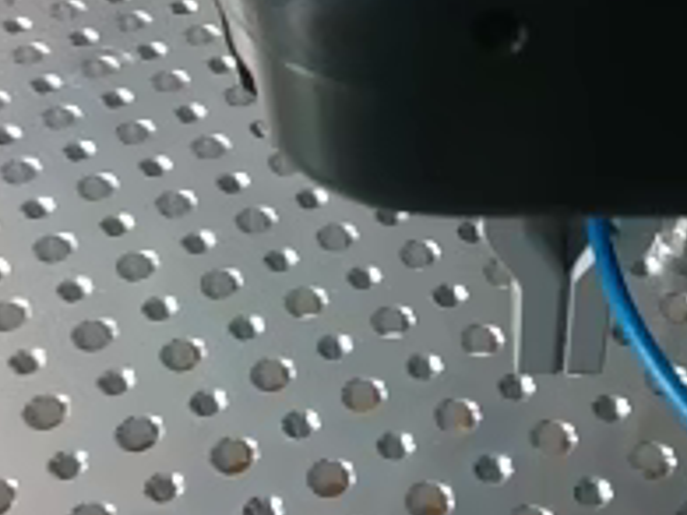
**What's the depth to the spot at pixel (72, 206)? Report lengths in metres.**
0.263

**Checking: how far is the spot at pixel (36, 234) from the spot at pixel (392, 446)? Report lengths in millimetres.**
100

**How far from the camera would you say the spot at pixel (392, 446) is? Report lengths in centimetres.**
21.5

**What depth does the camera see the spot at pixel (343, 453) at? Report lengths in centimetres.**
21.3

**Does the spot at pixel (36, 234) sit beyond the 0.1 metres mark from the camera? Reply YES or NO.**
YES

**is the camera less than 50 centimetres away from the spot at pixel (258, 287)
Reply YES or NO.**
YES

